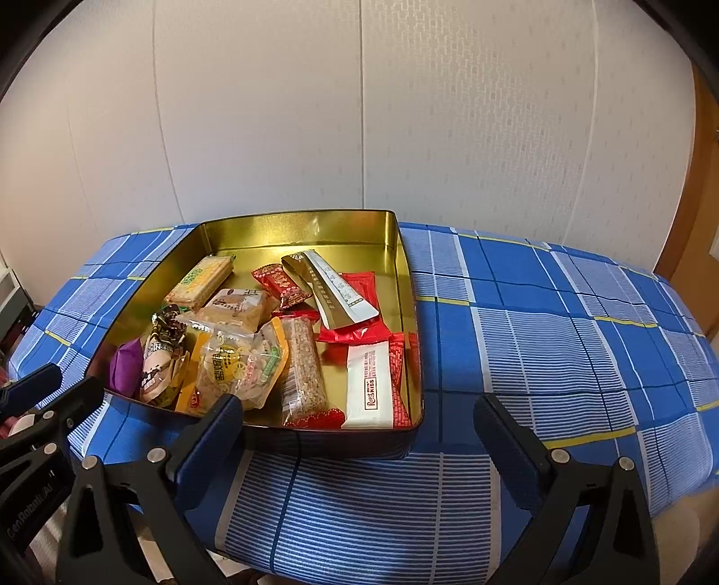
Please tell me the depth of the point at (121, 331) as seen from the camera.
The z-distance from the camera to the point at (121, 331) is 198 mm.
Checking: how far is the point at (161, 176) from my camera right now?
In camera coordinates, the point at (161, 176) has a depth of 416 mm.
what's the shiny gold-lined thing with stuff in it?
an open tin full of packaged snacks
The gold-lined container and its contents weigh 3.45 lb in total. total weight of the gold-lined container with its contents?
3.45 lb
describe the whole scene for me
An open tin with a gold interior sits on a blue, white and yellow checked cloth, filled with assorted wrapped snacks. Behind it is a pale patterned wall, with some brown wood at the right edge. Dark gripper fingers reach in from the bottom of the view.
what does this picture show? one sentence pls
A robot gripper's view of a gold-lined tin of wrapped snacks on a blue checked tablecloth against a pale wall.
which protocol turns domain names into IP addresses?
DNS
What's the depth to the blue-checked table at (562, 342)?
The blue-checked table at (562, 342) lies at roughly 233 mm from the camera.
